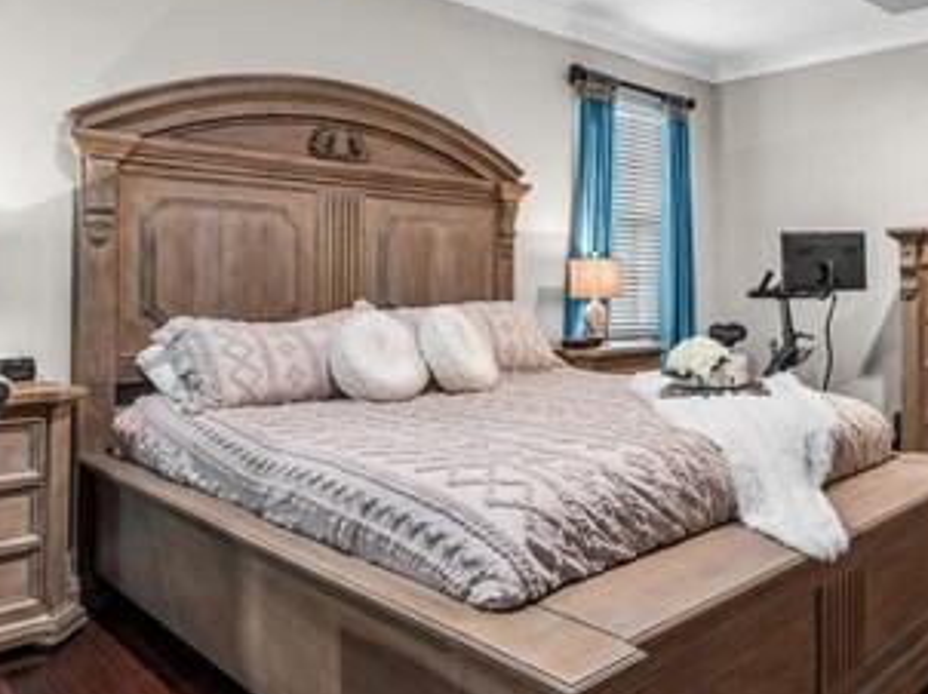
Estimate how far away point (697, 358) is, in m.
2.836
